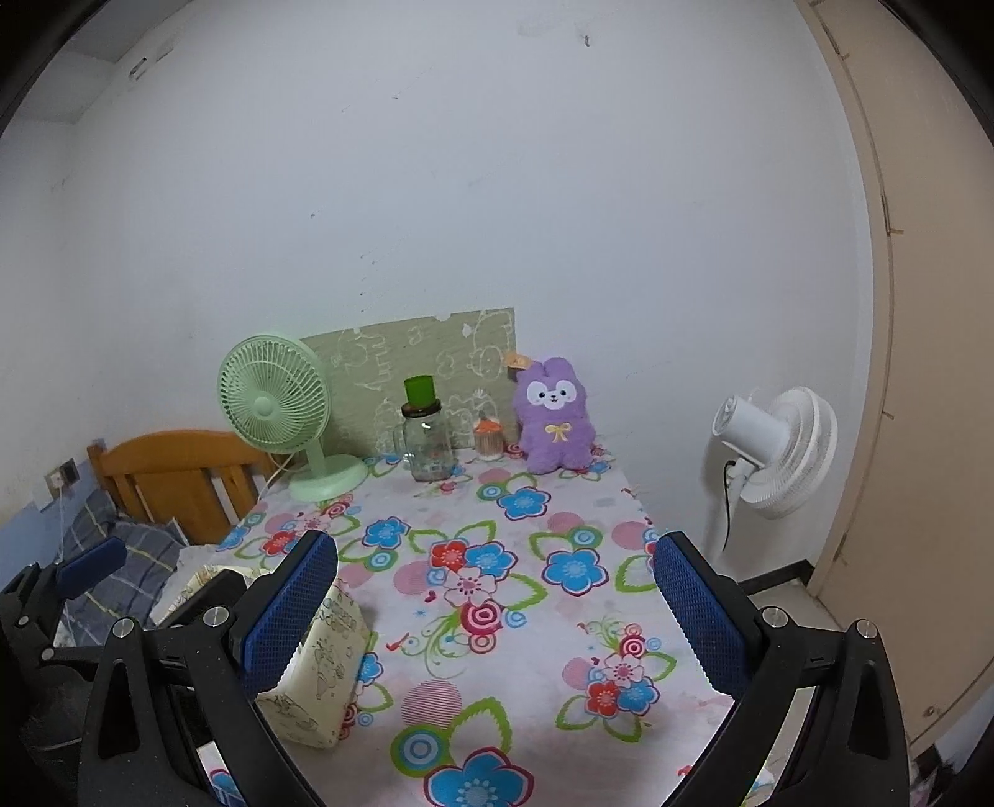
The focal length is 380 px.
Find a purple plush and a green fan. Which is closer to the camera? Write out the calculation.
Purple plush: at (550, 399), depth ~ 68.6 cm
Green fan: at (274, 393), depth ~ 54.2 cm
Depths: 54.2 < 68.6
Closer: green fan
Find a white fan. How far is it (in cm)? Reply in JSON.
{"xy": [784, 446], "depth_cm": 60.2}
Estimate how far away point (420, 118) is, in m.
0.573
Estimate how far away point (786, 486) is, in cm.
55.9
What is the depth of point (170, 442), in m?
0.779
